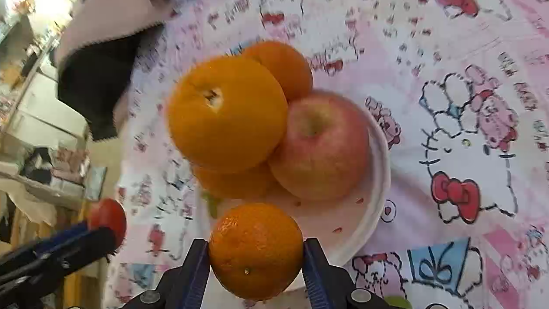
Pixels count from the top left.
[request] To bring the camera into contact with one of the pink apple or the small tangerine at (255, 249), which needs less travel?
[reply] The small tangerine
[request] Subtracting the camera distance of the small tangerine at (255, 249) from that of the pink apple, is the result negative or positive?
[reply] Positive
